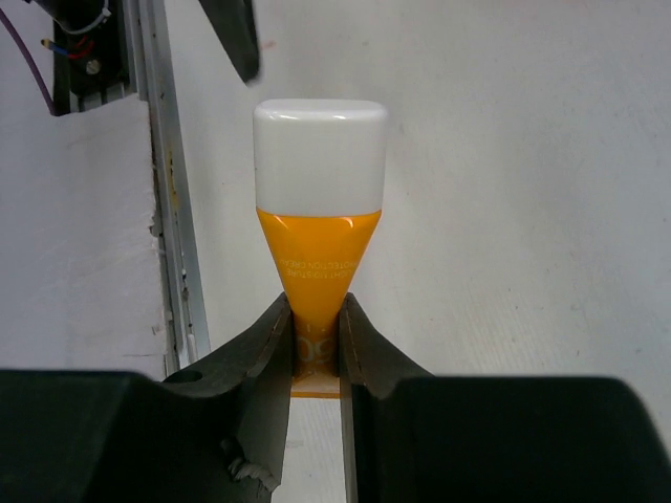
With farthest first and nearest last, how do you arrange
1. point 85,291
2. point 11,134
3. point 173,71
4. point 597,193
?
point 11,134 → point 173,71 → point 85,291 → point 597,193

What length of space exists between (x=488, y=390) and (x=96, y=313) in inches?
16.65

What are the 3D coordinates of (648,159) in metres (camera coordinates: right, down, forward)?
(0.237, -0.074, 0.307)

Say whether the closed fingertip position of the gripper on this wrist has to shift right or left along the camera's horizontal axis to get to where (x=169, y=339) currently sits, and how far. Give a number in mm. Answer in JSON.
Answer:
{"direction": "left", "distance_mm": 140}

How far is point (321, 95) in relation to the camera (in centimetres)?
38.9

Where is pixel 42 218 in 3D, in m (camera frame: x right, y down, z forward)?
(-0.310, -0.041, 0.429)

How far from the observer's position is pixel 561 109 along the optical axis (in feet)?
1.092

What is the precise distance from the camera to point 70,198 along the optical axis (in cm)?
42.6

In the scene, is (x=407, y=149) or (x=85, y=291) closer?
(x=407, y=149)

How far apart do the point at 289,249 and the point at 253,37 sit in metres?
0.089

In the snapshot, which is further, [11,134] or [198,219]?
[11,134]

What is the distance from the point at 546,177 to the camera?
0.321 m

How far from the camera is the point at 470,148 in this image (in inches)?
13.46

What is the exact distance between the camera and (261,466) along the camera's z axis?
9.3 centimetres

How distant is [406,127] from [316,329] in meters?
0.281

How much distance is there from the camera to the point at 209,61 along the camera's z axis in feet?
1.422

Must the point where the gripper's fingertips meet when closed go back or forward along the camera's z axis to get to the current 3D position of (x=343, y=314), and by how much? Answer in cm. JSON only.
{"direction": "back", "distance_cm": 2.9}

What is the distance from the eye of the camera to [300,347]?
0.421 feet

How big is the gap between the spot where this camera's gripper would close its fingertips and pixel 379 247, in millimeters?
195

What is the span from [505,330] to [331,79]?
0.899 feet

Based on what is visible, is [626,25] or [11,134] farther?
[11,134]

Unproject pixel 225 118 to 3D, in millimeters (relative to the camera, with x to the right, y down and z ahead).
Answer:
(-110, -138, 408)

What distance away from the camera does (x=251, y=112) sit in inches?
15.88

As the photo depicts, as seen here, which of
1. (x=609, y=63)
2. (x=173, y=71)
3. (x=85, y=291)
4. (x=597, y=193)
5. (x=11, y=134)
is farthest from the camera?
(x=11, y=134)

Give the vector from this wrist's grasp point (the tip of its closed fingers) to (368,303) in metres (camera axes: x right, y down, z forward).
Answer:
(0.032, 0.020, 0.179)

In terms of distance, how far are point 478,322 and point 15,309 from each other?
44.0 cm
